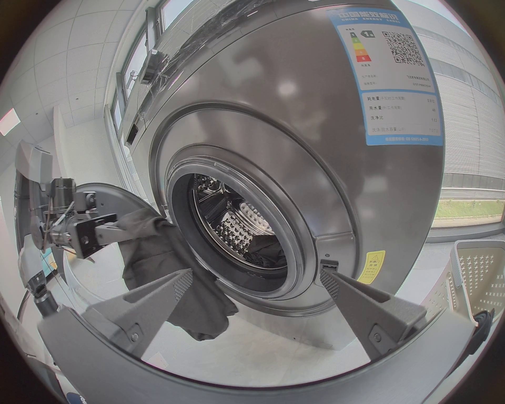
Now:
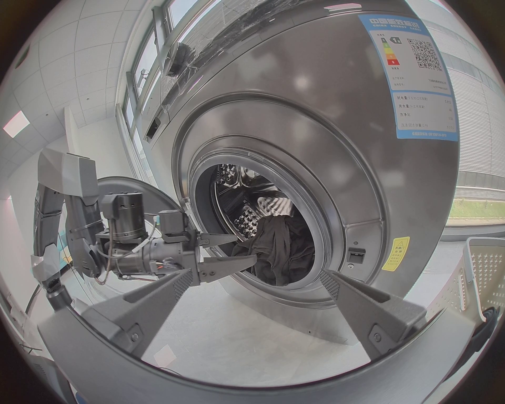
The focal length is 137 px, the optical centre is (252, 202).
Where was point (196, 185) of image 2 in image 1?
[172, 193]
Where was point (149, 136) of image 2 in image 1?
[129, 141]
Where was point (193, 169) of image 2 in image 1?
[168, 177]
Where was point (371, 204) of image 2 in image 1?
[340, 217]
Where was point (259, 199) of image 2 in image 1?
[242, 205]
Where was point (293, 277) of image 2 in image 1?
[272, 285]
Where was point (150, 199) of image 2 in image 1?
[128, 206]
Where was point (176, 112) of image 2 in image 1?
[151, 120]
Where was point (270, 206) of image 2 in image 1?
[253, 212]
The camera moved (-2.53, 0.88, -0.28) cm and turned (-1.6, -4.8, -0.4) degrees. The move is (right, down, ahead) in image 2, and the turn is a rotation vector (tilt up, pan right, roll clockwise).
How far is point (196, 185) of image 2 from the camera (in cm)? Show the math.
Match in image 1: (172, 193)
Lens distortion: too large to triangulate
Depth ≈ 27.2 cm
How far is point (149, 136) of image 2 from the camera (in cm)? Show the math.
Match in image 1: (129, 141)
Lens distortion: too large to triangulate
Depth ≈ 29.5 cm
